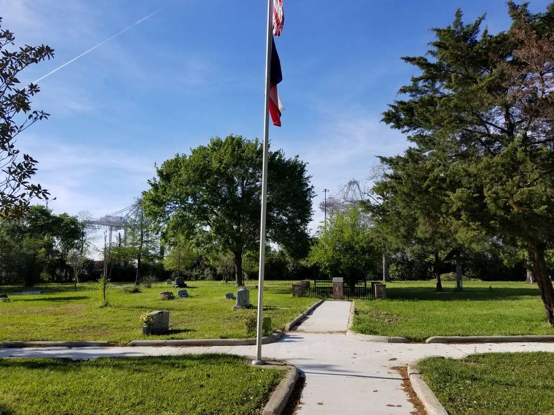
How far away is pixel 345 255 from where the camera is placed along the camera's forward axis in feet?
83.0

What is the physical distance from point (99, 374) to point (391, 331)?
7137 millimetres

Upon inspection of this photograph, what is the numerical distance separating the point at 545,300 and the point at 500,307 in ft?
17.8

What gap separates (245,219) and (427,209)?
18.8 meters

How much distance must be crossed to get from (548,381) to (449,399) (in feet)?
6.48

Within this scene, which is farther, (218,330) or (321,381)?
(218,330)

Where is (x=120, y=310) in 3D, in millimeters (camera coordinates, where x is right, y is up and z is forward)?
(-6209, -4107, 15867)

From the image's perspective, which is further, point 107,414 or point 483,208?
point 483,208

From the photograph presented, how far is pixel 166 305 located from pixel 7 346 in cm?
914

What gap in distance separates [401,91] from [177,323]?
1087 cm

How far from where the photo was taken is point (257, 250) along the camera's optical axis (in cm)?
3195

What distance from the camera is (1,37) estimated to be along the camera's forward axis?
450 centimetres

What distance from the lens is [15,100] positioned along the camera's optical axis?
4375 millimetres

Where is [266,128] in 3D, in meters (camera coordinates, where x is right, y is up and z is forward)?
(-0.20, 1.48, 7.52)

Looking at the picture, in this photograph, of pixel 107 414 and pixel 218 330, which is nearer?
pixel 107 414

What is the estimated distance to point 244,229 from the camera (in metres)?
30.2

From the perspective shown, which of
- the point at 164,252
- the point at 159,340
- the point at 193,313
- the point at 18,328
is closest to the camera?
the point at 159,340

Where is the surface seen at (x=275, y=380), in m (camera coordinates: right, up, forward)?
(-0.02, -2.60, 6.02)

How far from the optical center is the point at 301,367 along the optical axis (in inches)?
285

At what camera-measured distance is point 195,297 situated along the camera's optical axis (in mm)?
22844

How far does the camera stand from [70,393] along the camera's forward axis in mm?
5398

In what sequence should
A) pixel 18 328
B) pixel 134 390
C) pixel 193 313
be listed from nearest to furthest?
pixel 134 390 → pixel 18 328 → pixel 193 313

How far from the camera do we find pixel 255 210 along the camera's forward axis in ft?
96.2
